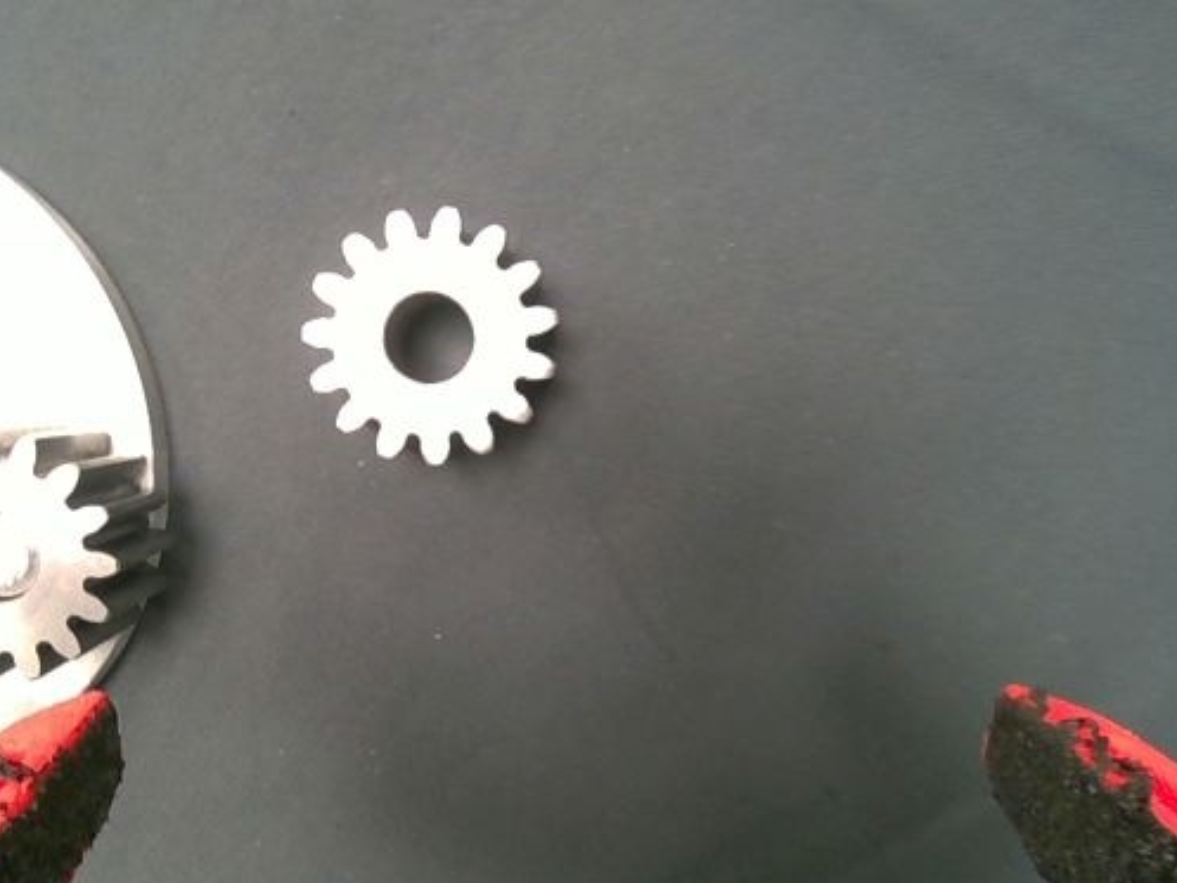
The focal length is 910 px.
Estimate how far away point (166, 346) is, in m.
0.18
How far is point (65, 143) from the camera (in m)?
0.18
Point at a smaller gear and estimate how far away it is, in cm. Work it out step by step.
Pixel: (417, 266)
Edges: (314, 347), (552, 325)
Span in the image = sqrt((552 - 314)^2 + (347 - 325)^2) = 239 px
Actual span: about 4.0 cm
Distance = focal length * actual span / span in the image = 910 * 4.0 / 239 = 15.2 cm
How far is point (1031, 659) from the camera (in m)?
0.17
